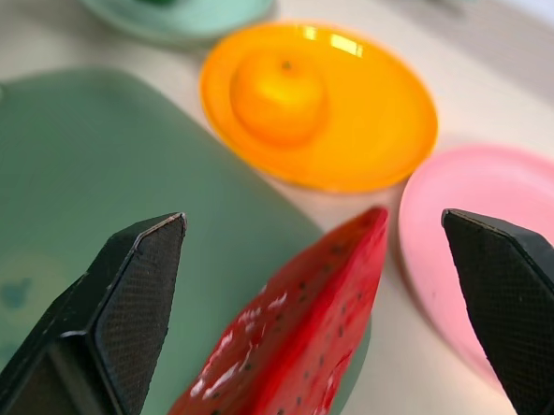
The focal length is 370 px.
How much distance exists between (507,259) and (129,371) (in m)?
0.08

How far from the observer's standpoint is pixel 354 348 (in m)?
0.18

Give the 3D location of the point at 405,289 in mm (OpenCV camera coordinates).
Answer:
(82, 52, 235)

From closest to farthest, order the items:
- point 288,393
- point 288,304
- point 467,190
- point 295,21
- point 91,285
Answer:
1. point 91,285
2. point 288,393
3. point 288,304
4. point 467,190
5. point 295,21

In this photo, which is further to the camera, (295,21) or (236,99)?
(295,21)

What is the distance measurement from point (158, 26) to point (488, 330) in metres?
0.36

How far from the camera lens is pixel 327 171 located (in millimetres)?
272

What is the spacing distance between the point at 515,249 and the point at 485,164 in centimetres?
26.1

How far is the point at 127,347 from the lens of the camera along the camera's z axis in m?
0.07

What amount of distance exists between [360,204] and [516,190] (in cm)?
13.5

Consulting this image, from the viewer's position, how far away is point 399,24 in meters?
0.43

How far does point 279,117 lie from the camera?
25.4 cm

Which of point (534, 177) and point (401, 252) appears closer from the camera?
point (401, 252)

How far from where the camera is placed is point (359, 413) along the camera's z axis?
19.2cm

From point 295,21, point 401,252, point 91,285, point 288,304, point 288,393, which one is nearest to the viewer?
point 91,285

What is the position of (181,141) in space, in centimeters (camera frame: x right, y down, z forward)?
(-7.1, -4.9, 27.3)

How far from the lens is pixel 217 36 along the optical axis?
1.105 feet

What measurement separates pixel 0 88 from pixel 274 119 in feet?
0.68

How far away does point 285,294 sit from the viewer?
0.16 metres

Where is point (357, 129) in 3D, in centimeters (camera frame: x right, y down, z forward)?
(6.8, -6.6, 30.9)

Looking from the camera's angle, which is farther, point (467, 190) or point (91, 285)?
point (467, 190)

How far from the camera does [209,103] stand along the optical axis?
29.0 centimetres

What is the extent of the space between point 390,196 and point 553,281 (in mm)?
213
